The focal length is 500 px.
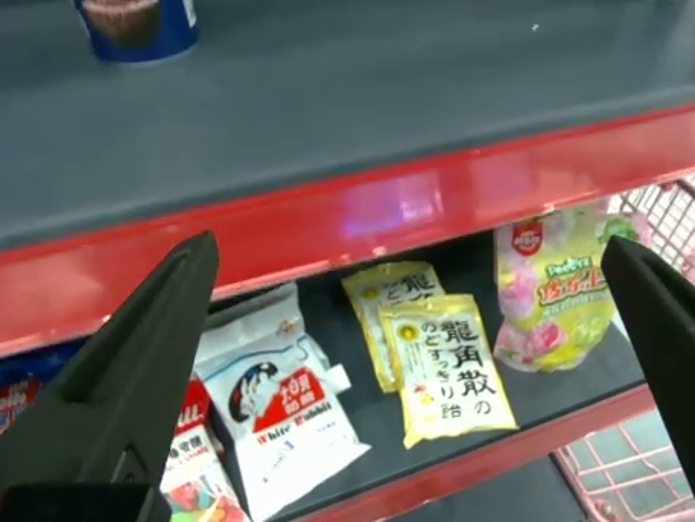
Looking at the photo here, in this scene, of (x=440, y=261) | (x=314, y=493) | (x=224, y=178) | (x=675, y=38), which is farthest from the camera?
(x=440, y=261)

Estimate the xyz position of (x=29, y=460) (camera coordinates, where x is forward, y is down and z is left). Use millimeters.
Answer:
(71, 27, 44)

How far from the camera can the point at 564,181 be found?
0.818ft

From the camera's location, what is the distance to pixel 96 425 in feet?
0.251

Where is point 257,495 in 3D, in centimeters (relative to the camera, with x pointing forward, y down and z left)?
(50.9, 23.8, 9.0)

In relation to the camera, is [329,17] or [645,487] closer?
[329,17]

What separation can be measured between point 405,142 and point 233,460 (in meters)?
0.433

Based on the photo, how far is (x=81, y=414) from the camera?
7.8 centimetres

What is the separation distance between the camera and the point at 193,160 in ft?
0.757

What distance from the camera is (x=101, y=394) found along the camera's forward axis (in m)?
0.084

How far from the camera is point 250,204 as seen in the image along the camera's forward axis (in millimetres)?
214

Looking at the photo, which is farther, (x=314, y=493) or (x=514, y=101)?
(x=314, y=493)

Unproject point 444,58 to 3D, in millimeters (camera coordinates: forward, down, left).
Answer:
(296, -120, -58)

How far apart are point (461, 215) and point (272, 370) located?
1.255 feet

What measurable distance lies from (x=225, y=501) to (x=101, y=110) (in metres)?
0.394

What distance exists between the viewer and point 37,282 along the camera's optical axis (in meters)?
0.203

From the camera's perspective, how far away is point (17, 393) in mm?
574

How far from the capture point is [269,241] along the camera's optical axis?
0.219 metres

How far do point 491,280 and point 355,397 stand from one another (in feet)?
0.857

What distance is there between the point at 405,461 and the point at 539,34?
427mm

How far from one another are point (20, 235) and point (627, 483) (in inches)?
40.66

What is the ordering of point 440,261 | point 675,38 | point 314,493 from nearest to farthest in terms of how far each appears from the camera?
1. point 675,38
2. point 314,493
3. point 440,261

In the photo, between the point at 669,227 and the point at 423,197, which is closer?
the point at 423,197
